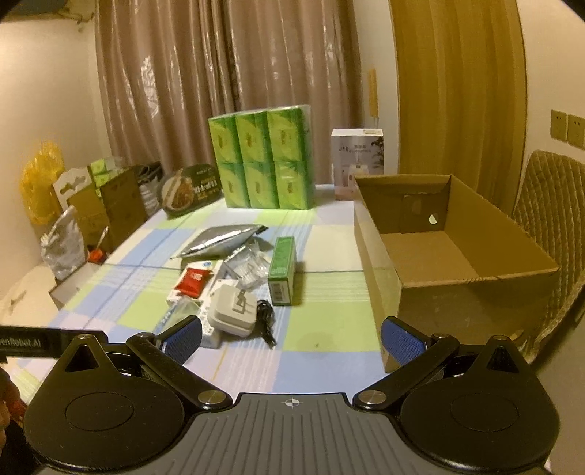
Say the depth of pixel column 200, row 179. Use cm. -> Its depth is about 76.9 cm.
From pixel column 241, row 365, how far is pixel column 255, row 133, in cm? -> They're about 52.4 cm apart.
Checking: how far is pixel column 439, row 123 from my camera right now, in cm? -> It's about 68.5 cm away.
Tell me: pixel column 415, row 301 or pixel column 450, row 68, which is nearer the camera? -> It looks like pixel column 415, row 301 is nearer.
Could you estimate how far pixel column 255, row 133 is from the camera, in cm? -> It's about 61.5 cm away.
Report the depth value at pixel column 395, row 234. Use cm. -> Maybe 54.6 cm.
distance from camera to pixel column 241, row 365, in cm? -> 31.6 cm from the camera.
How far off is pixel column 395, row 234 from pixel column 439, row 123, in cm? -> About 45.0 cm, straight-line.
